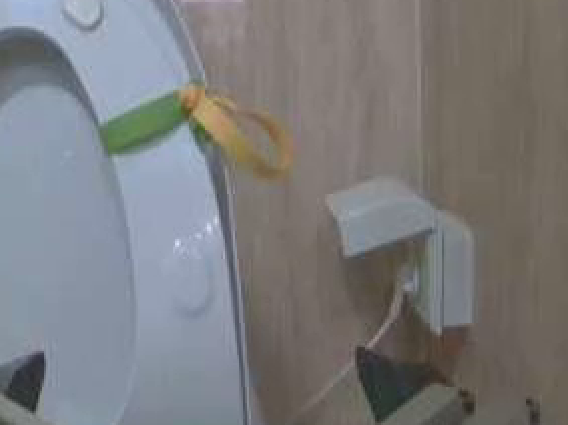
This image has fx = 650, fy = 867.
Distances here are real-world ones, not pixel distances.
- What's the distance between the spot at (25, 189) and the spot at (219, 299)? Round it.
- 21 centimetres.
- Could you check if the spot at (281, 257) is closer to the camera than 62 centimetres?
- No.
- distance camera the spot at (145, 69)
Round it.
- 56 centimetres.
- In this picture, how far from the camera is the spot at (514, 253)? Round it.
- 74 centimetres.
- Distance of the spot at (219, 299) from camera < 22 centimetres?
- No.
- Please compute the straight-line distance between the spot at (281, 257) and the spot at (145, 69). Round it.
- 42 centimetres.
